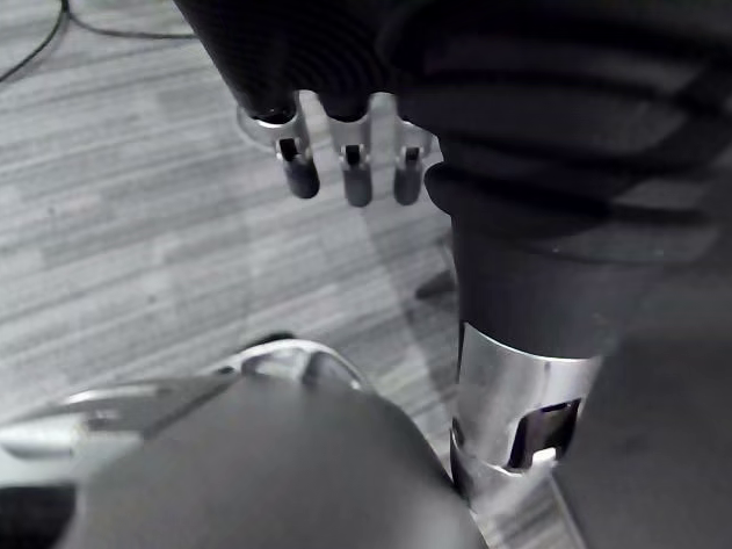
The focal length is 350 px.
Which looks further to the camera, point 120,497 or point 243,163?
point 243,163

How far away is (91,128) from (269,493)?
67.6cm

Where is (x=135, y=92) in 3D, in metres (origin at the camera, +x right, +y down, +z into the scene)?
(-0.380, -0.300, 0.589)

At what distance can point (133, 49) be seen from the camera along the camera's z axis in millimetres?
597

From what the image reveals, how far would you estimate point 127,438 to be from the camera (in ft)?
0.534

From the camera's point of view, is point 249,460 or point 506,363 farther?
point 249,460

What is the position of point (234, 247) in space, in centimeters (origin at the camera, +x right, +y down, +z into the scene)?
(-21.7, -4.3, 58.2)

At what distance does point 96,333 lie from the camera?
523mm

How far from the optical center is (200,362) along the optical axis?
1.779 feet

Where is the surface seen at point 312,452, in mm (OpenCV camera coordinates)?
(-22, 74, 142)

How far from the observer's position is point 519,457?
0.106 m

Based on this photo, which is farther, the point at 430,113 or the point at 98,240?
the point at 98,240

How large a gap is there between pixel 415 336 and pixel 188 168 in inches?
18.77

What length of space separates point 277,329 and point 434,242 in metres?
0.323

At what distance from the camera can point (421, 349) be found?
0.604 meters

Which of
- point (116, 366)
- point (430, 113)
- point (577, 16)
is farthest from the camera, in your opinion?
point (116, 366)

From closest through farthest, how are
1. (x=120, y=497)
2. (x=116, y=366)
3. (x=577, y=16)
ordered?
(x=577, y=16) < (x=120, y=497) < (x=116, y=366)

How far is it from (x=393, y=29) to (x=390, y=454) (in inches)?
5.76

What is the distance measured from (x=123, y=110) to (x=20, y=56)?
17.4cm

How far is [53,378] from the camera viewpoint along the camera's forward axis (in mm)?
502

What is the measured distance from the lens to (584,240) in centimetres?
5.4

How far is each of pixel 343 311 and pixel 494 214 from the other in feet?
1.767

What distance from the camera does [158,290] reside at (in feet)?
1.801
